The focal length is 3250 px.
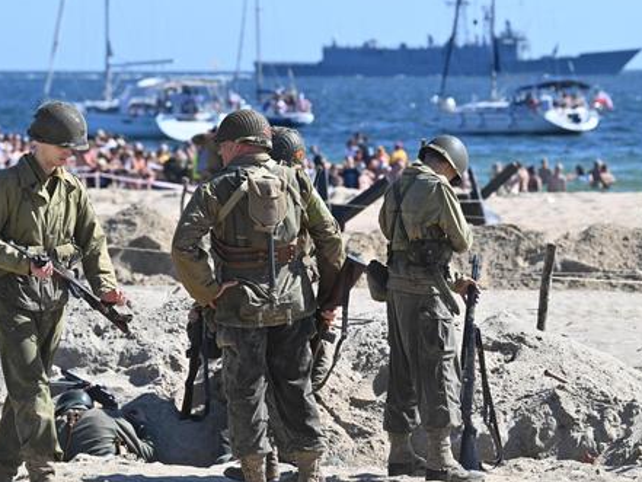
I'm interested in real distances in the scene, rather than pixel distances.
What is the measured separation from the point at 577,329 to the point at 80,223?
44.1 feet

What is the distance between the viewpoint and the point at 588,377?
1881 cm

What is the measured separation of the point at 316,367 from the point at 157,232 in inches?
785

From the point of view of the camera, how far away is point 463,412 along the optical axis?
1599 cm

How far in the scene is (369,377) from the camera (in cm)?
1930

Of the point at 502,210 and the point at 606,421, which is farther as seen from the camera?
the point at 502,210

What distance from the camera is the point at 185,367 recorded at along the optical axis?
19735 millimetres

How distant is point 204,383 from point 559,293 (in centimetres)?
1384

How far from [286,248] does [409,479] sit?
210 centimetres

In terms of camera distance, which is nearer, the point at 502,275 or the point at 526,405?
the point at 526,405

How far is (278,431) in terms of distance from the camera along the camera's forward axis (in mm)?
14143

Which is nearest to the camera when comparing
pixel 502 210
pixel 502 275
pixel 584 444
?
pixel 584 444

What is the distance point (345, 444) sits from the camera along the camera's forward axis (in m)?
17.9

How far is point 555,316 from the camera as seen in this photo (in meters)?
27.9

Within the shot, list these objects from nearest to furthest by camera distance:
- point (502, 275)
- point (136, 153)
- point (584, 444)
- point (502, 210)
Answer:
point (584, 444)
point (502, 275)
point (502, 210)
point (136, 153)

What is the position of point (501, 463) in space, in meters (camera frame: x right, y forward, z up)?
(0.91, 16.44, -1.13)

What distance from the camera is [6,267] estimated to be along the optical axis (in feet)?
42.1

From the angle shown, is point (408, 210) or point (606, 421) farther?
point (606, 421)

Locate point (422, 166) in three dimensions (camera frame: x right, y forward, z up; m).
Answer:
(0.47, 15.04, 0.34)

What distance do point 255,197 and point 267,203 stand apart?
0.06 meters

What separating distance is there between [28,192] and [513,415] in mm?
5757

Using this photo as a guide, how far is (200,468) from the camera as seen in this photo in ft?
53.2

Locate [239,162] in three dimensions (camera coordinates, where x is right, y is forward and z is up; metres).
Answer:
(-0.34, 13.63, 0.33)
